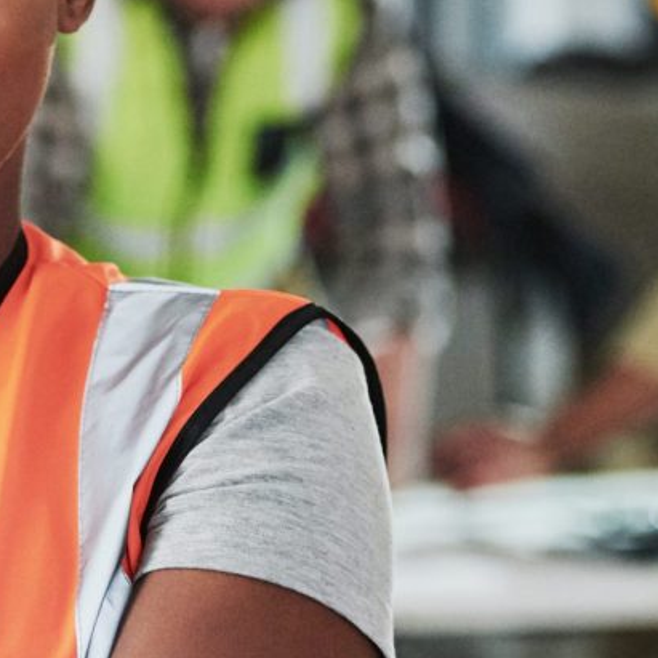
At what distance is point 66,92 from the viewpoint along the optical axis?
335cm

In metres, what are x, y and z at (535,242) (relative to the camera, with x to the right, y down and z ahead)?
(0.53, -0.22, 5.48)

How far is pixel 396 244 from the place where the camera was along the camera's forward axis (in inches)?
135

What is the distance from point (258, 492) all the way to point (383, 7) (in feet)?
8.10

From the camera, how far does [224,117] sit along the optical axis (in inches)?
134

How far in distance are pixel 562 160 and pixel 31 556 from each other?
17.1 feet

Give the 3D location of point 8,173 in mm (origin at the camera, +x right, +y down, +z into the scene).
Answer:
(-193, -94, 1270)

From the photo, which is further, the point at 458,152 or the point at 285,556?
the point at 458,152

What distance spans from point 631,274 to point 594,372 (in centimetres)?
69

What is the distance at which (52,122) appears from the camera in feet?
10.9

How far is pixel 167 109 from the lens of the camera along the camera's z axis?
3.37m

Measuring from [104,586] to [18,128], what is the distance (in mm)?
263

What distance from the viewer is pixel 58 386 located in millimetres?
1205

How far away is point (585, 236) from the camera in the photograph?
5511 mm

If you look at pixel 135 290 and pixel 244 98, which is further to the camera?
pixel 244 98

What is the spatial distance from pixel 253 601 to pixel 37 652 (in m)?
0.12

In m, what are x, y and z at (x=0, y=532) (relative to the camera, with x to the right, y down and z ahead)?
(-0.18, 0.11, 1.14)

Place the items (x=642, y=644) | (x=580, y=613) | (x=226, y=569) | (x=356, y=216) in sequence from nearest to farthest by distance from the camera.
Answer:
(x=226, y=569) < (x=580, y=613) < (x=356, y=216) < (x=642, y=644)

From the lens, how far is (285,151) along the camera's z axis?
3.46 m

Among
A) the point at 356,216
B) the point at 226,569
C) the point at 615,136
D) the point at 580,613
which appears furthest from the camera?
the point at 615,136

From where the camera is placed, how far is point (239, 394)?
1.19 meters

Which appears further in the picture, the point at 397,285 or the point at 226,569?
the point at 397,285

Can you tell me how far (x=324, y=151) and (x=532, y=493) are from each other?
0.66 metres
